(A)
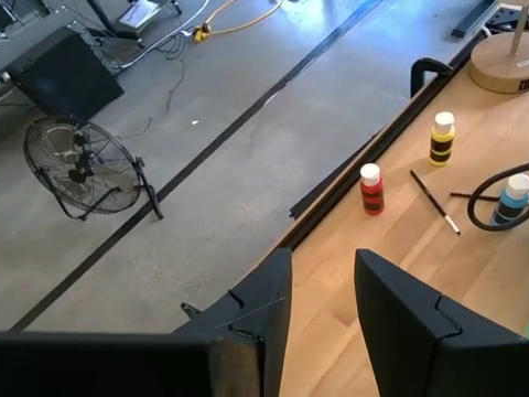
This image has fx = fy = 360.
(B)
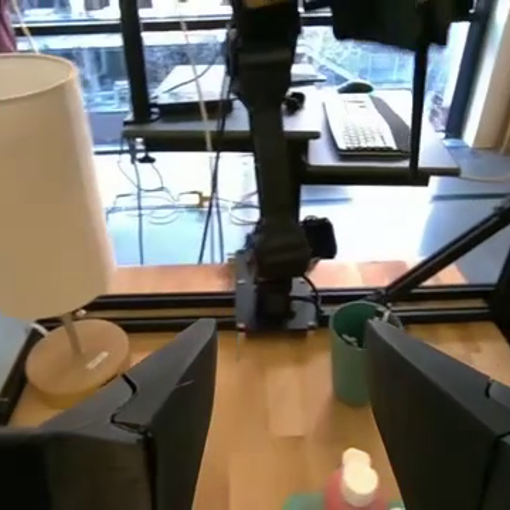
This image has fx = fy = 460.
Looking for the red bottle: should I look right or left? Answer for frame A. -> Right
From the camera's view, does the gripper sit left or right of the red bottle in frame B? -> Left
